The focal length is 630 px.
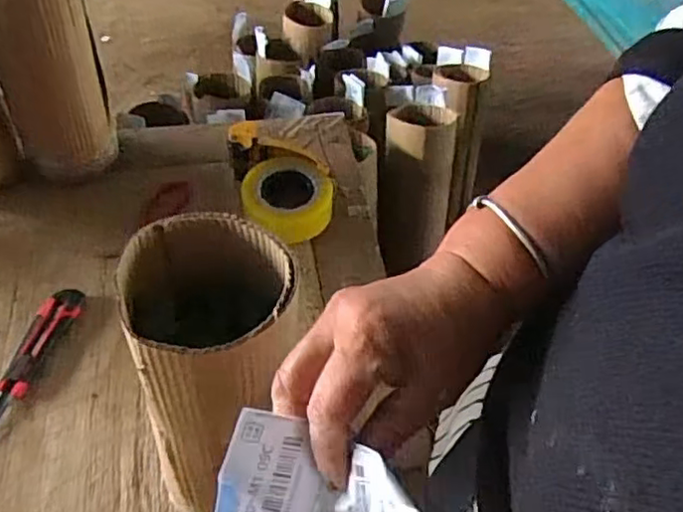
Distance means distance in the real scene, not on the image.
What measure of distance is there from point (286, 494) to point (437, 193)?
1043mm

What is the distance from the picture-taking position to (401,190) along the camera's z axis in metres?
1.268

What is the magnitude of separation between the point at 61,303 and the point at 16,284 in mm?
66

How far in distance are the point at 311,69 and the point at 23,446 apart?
3.042 feet

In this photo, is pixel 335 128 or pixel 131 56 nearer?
pixel 335 128

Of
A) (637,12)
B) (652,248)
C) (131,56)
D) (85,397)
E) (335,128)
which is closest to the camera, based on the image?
(652,248)

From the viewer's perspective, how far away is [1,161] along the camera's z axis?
776mm

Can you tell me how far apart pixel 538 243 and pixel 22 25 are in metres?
0.599

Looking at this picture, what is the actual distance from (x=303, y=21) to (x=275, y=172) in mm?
780

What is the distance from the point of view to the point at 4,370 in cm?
67.7

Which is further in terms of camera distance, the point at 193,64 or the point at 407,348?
the point at 193,64

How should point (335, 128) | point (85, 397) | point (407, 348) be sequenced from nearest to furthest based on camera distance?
1. point (407, 348)
2. point (85, 397)
3. point (335, 128)

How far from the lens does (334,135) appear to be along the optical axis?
939 millimetres

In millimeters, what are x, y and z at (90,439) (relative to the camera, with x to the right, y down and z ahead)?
(-259, 190, 646)

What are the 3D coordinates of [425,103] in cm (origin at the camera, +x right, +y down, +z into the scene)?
(16.5, -30.0, 123.6)

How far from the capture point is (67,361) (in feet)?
2.275

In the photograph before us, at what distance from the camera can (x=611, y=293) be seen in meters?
0.259

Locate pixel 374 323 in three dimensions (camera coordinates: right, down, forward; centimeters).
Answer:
(1.5, 3.0, 28.0)

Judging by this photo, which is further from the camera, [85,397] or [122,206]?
[122,206]

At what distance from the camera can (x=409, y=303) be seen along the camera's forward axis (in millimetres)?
288

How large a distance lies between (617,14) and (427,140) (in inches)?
36.30

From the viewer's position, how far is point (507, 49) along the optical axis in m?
2.410

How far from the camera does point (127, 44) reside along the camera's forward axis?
1938 millimetres
